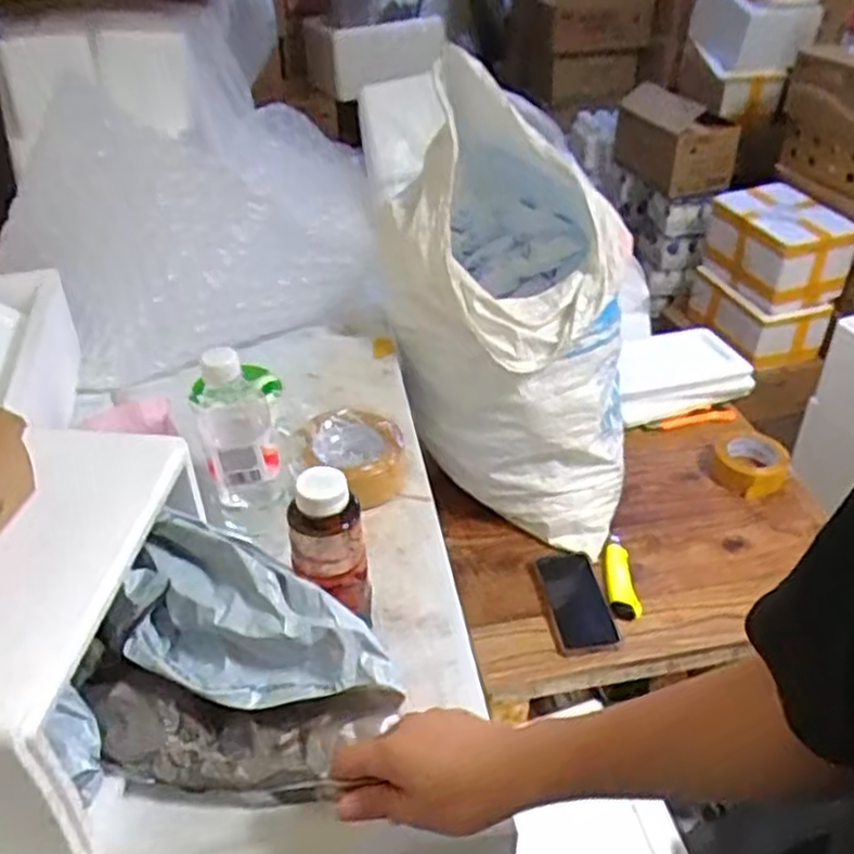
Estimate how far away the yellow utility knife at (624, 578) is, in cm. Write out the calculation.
Edges: (610, 535), (633, 620)
Physical size across the line of sight ~ 12.2 cm
Size in pixels = sqrt((633 - 610)**2 + (620 - 535)**2) = 88 px
Focal length ~ 810 px
Distance from the camera = focal length * physical size / size in pixels = 810 * 12.2 / 88 = 112.3 cm
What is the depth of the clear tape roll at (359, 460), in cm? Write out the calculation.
Edges: (361, 410), (362, 509)
Physical size across the line of sight ~ 10.6 cm
Size in pixels = sqrt((362 - 361)**2 + (509 - 410)**2) = 99 px
Distance from the camera = focal length * physical size / size in pixels = 810 * 10.6 / 99 = 86.7 cm
